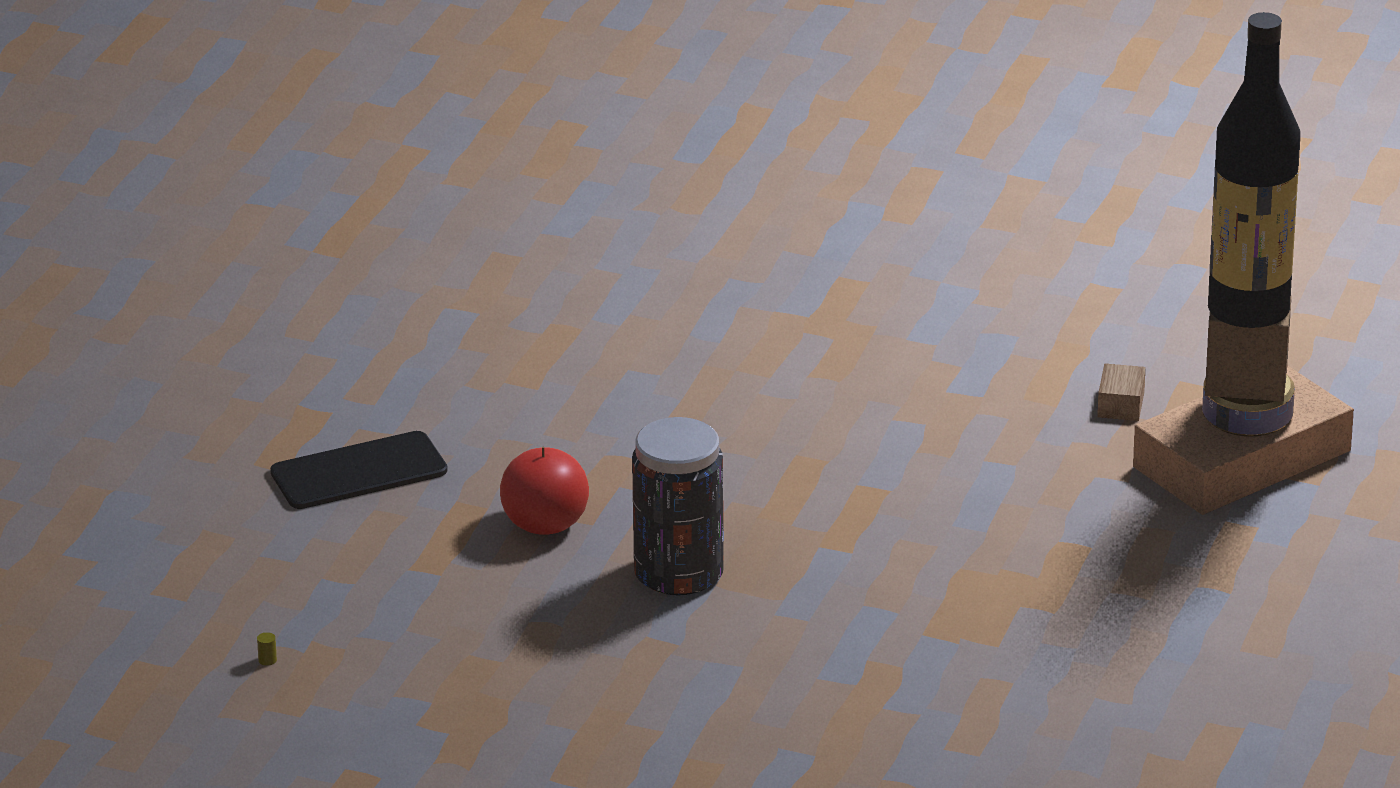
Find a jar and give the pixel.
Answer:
[678, 506]

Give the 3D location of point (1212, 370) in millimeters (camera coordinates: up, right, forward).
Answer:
(22, 475, 4940)

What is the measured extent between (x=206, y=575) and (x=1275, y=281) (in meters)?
1.014

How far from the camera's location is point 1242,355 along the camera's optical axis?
492.6 cm

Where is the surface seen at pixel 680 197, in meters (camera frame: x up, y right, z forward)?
(0.200, -0.020, 5.432)

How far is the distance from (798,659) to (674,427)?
24.0 cm

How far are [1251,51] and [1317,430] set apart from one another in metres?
0.408

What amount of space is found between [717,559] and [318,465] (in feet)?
1.380

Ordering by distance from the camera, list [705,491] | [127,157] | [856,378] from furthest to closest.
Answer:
[127,157]
[856,378]
[705,491]

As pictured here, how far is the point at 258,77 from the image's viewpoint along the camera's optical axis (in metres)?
5.648

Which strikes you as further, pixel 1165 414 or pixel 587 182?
pixel 587 182

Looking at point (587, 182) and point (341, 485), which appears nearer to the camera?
point (341, 485)

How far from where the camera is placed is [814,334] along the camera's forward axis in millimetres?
5209

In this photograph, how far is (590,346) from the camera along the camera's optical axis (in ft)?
17.041

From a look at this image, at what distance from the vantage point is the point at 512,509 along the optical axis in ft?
16.044

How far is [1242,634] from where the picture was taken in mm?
4779

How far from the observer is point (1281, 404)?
4.951 meters

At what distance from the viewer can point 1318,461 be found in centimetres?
500.6

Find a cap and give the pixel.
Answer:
[266, 648]
